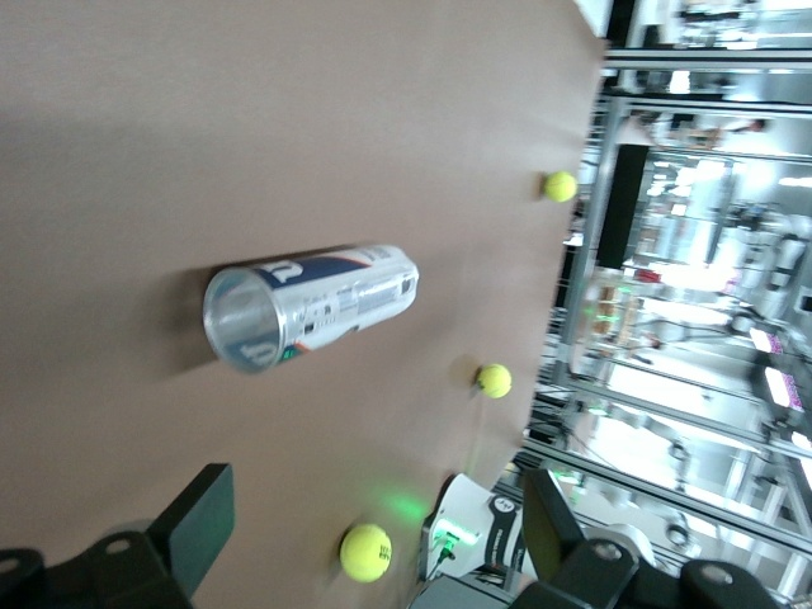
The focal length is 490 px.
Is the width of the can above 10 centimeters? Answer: No.
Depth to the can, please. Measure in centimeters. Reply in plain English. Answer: 36.3 centimeters.
